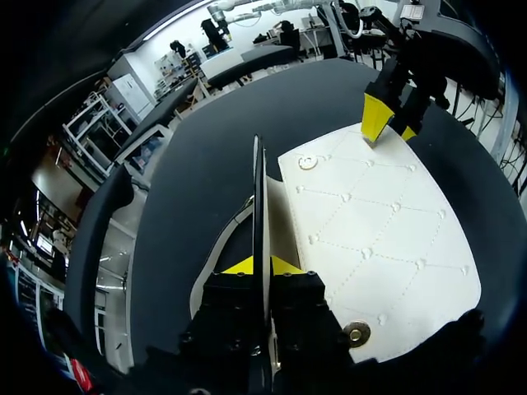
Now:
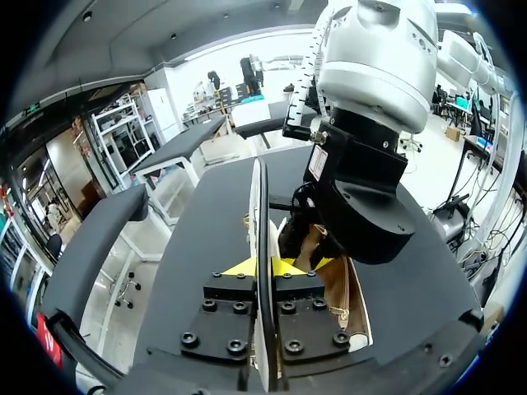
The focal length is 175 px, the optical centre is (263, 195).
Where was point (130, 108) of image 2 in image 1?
[99, 103]
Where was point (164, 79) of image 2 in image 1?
[127, 65]
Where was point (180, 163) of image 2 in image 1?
[158, 132]
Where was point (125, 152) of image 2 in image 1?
[106, 148]
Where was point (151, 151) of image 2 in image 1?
[130, 134]
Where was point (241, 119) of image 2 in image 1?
[213, 70]
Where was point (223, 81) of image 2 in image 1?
[188, 49]
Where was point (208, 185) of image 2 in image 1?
[183, 133]
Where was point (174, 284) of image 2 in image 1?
[154, 258]
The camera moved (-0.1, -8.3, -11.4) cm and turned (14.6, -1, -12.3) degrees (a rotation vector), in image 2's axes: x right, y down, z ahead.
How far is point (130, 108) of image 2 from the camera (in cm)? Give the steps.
Same point in image 1: (99, 103)
Lens distortion: too large to triangulate
Estimated depth: about 278.5 cm
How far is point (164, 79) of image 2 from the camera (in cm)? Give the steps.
Same point in image 1: (127, 65)
Lens distortion: too large to triangulate
Estimated depth: about 389.4 cm
